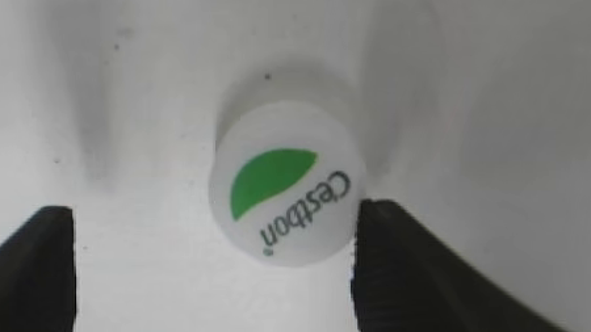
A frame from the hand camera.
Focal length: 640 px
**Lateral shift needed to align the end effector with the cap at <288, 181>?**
Right by 13 mm

